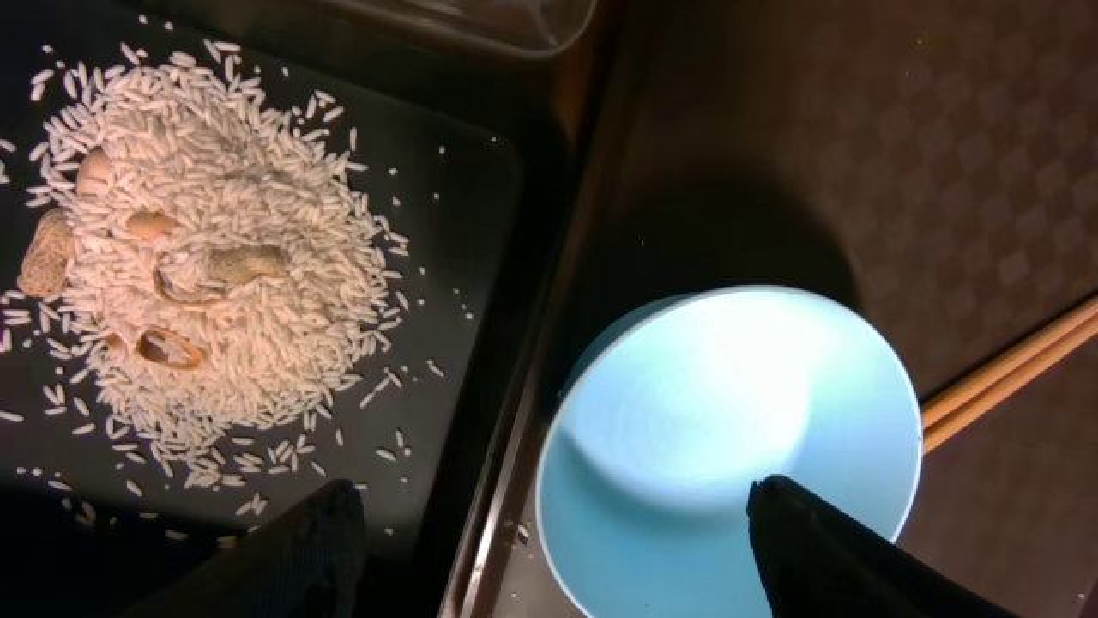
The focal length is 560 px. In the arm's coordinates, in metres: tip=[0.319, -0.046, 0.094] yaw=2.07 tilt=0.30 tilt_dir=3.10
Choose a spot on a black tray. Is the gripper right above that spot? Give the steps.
Black tray: at (464, 224)
Where the gripper would land: (505, 350)
Error right in the picture ≈ -0.013 m
Error up in the picture ≈ 0.043 m
Picture right, in the arm's axes = (cos(yaw), sin(yaw)) = (cos(2.07), sin(2.07)) = (-0.479, 0.878)
Picture up, in the arm's axes = (-sin(yaw), cos(yaw)) = (-0.878, -0.479)
Move = error right * picture right + error up * picture up = -0.013 * (-0.479, 0.878) + 0.043 * (-0.878, -0.479) = (-0.032, -0.032) m
Goal = tip + move = (0.319, -0.046) + (-0.032, -0.032) = (0.287, -0.078) m
Distance to move = sqrt((-0.032)^2 + (-0.032)^2) = 0.045 m
Lined up (within 0.02 m)? 0.045 >= 0.02, so no
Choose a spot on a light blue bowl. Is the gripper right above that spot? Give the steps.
Light blue bowl: at (728, 428)
Where the gripper would land: (505, 350)
Error right in the picture ≈ 0.084 m
Error up in the picture ≈ -0.032 m
Picture right, in the arm's axes = (cos(yaw), sin(yaw)) = (cos(2.07), sin(2.07)) = (-0.479, 0.878)
Picture up, in the arm's axes = (-sin(yaw), cos(yaw)) = (-0.878, -0.479)
Move = error right * picture right + error up * picture up = 0.084 * (-0.479, 0.878) + (-0.032) * (-0.878, -0.479) = (-0.012, 0.089) m
Goal = tip + move = (0.319, -0.046) + (-0.012, 0.089) = (0.307, 0.043) m
Distance to move = sqrt((-0.012)^2 + 0.089^2) = 0.090 m
Lined up (within 0.02 m)? 0.090 >= 0.02, so no
